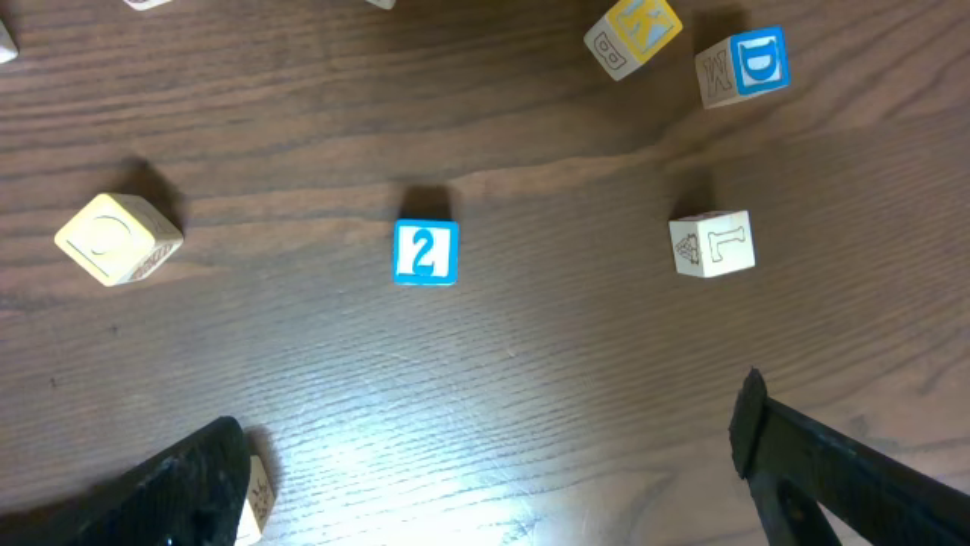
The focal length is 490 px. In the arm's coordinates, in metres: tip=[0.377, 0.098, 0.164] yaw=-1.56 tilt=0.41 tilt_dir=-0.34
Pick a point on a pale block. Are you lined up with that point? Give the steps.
Pale block: at (118, 237)
Where the gripper would land: (434, 322)
Error right in the picture: about -0.137 m
Error up in the picture: about 0.042 m
Picture right, in the arm's axes = (cos(yaw), sin(yaw)) = (cos(-1.56), sin(-1.56)) = (0.011, -1.000)
Picture up, in the arm's axes = (-sin(yaw), cos(yaw)) = (1.000, 0.011)
Move = error right * picture right + error up * picture up = -0.137 * (0.011, -1.000) + 0.042 * (1.000, 0.011) = (0.040, 0.137) m
New position = tip + move = (0.377, 0.098) + (0.040, 0.137) = (0.417, 0.235) m
Distance to move = sqrt(0.040^2 + 0.137^2) = 0.143 m
Lined up (within 0.02 m)? 0.143 >= 0.02, so no
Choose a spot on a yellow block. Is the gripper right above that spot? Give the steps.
Yellow block: at (644, 28)
Where the gripper would land: (434, 322)
Error right in the picture: about 0.099 m
Error up in the picture: about 0.146 m
Picture right, in the arm's axes = (cos(yaw), sin(yaw)) = (cos(-1.56), sin(-1.56)) = (0.011, -1.000)
Picture up, in the arm's axes = (-sin(yaw), cos(yaw)) = (1.000, 0.011)
Move = error right * picture right + error up * picture up = 0.099 * (0.011, -1.000) + 0.146 * (1.000, 0.011) = (0.147, -0.097) m
New position = tip + move = (0.377, 0.098) + (0.147, -0.097) = (0.524, 0.001) m
Distance to move = sqrt(0.147^2 + (-0.097)^2) = 0.176 m
Lined up (within 0.02 m)? 0.176 >= 0.02, so no
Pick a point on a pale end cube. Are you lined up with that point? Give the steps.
Pale end cube: at (261, 499)
Where the gripper would land: (434, 322)
Error right in the picture: about -0.088 m
Error up in the picture: about -0.089 m
Picture right, in the arm's axes = (cos(yaw), sin(yaw)) = (cos(-1.56), sin(-1.56)) = (0.011, -1.000)
Picture up, in the arm's axes = (-sin(yaw), cos(yaw)) = (1.000, 0.011)
Move = error right * picture right + error up * picture up = -0.088 * (0.011, -1.000) + (-0.089) * (1.000, 0.011) = (-0.090, 0.087) m
New position = tip + move = (0.377, 0.098) + (-0.090, 0.087) = (0.287, 0.185) m
Distance to move = sqrt((-0.090)^2 + 0.087^2) = 0.125 m
Lined up (within 0.02 m)? 0.125 >= 0.02, so no
